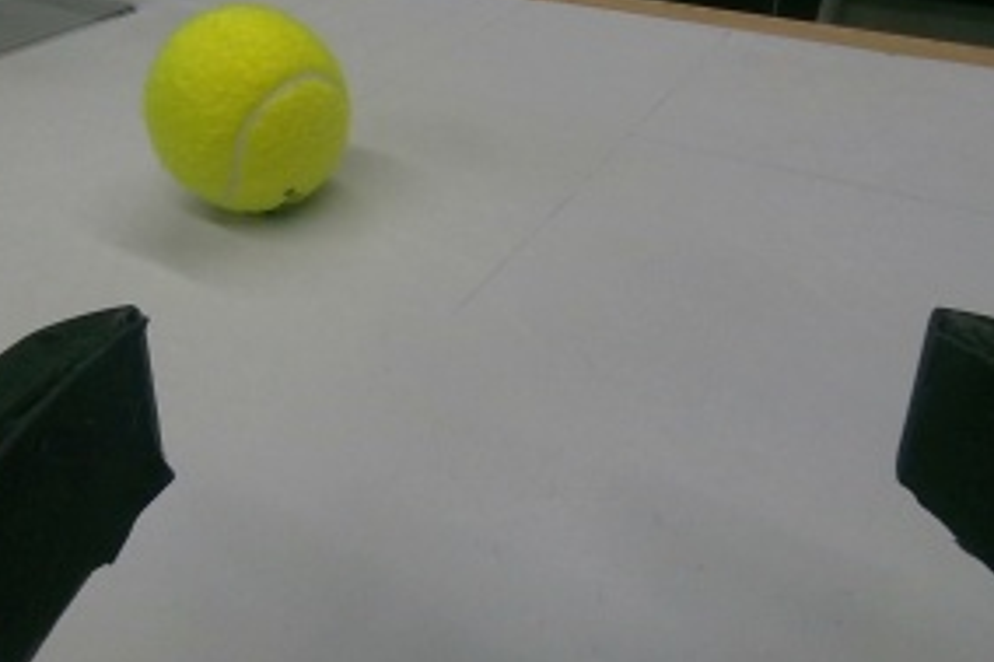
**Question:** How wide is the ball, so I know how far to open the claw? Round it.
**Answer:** About 0.06 metres across.

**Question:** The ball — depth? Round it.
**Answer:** About 0.22 metres from the camera.

